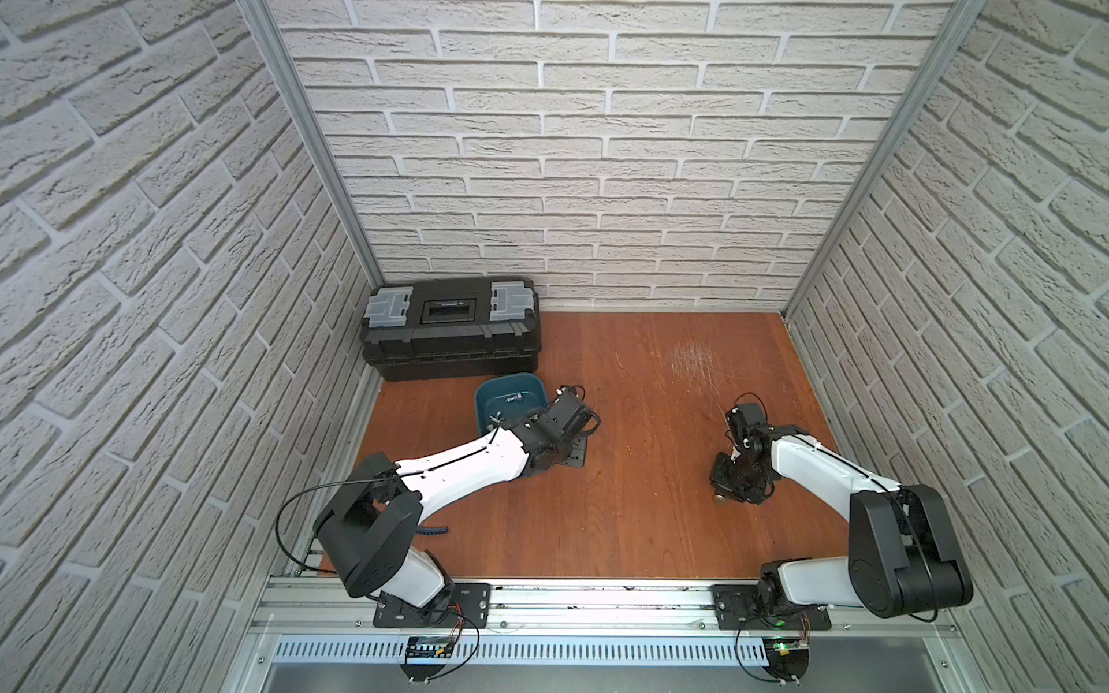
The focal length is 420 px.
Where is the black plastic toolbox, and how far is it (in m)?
(445, 327), 0.953 m
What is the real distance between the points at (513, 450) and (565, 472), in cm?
37.0
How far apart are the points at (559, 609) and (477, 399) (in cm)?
45.5
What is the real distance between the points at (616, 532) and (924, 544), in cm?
50.2
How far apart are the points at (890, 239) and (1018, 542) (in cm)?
58.2
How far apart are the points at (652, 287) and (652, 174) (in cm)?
34.2
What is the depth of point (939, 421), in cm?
76.0
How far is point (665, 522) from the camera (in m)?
0.86
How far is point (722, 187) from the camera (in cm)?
97.6
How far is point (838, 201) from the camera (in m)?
0.99
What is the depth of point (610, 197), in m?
1.00
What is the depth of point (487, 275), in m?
1.18
